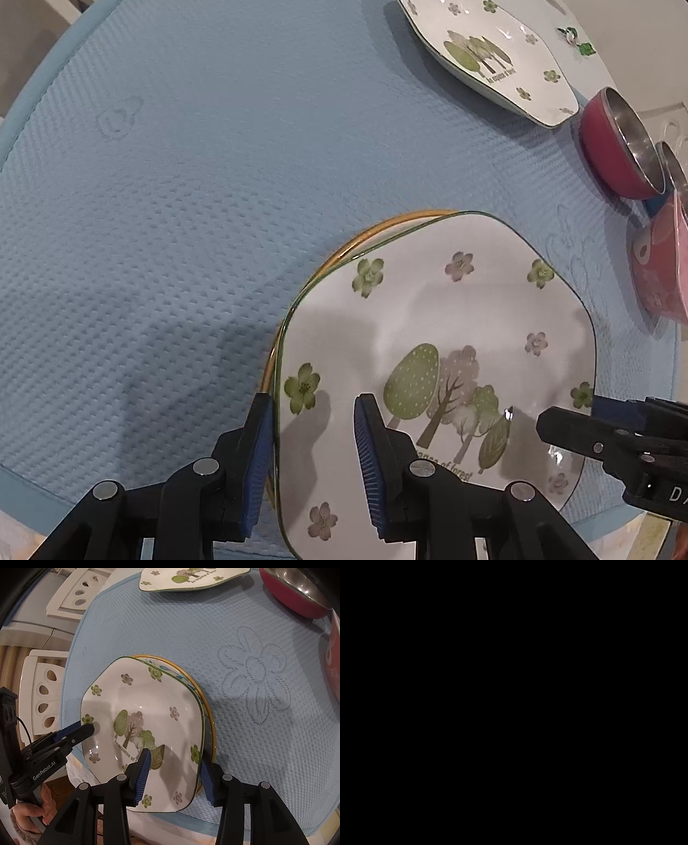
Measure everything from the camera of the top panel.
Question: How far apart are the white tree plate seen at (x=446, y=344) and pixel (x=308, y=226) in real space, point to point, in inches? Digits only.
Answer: 3.5

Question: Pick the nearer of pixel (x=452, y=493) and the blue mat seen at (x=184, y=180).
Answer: pixel (x=452, y=493)

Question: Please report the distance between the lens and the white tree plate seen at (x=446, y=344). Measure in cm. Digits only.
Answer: 15.5

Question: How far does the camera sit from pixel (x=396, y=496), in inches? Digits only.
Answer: 2.6

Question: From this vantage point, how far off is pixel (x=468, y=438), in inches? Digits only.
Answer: 5.8

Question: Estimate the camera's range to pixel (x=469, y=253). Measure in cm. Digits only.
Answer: 15.8

